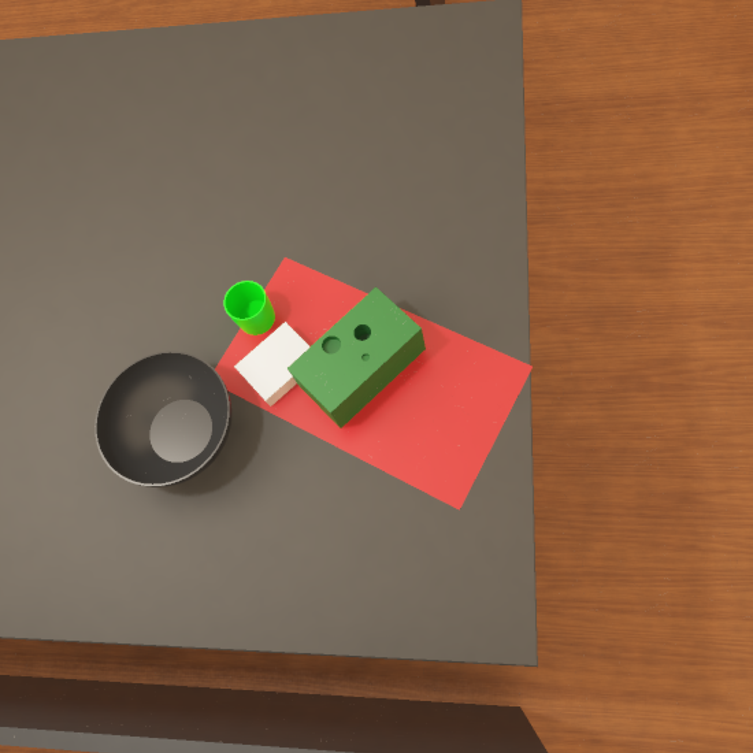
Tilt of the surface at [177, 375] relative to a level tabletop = 50°
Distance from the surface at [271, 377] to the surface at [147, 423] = 20.7 centimetres
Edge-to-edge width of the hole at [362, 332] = 2.5 centimetres
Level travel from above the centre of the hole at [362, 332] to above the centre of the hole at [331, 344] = 4.8 centimetres
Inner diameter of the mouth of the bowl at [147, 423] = 19.5 centimetres
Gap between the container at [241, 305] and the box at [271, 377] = 2.2 centimetres
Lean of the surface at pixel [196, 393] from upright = 52°
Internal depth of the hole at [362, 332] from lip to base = 3.6 centimetres
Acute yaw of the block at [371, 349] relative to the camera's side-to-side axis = 43°
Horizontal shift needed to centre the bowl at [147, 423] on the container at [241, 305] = 21.2 centimetres
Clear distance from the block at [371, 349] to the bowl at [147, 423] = 9.0 centimetres
